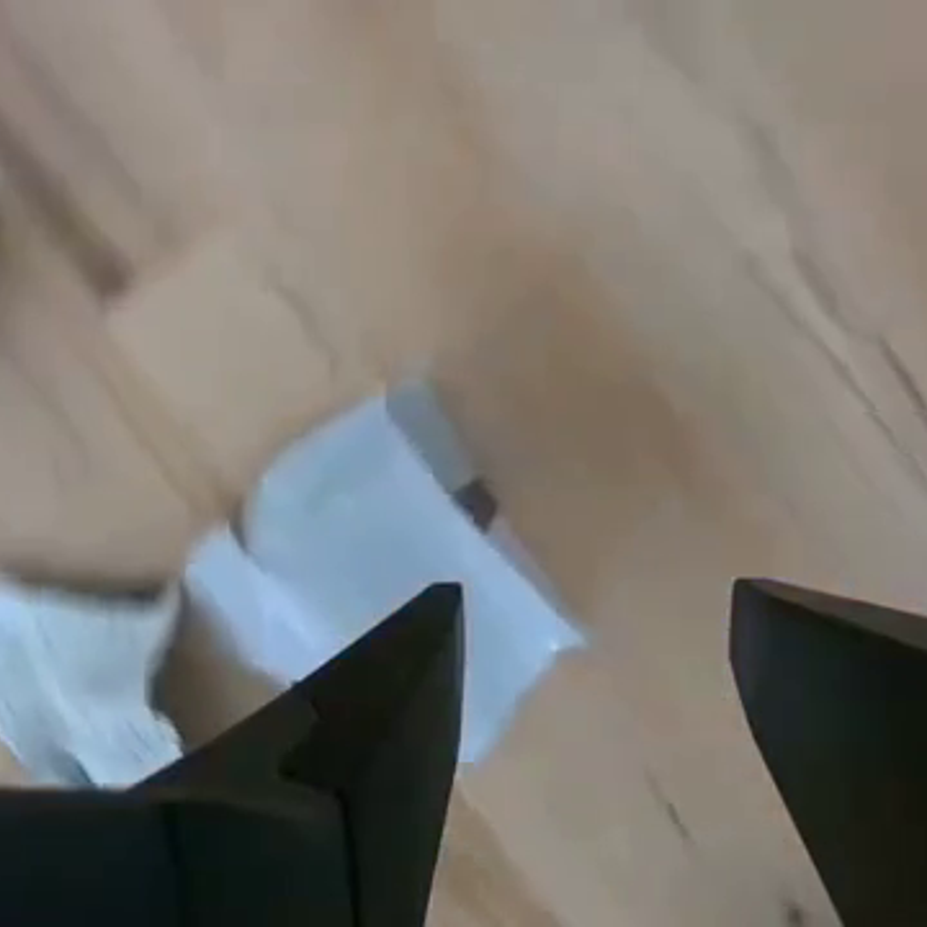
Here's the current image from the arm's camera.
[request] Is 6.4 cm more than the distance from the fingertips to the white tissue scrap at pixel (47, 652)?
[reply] No
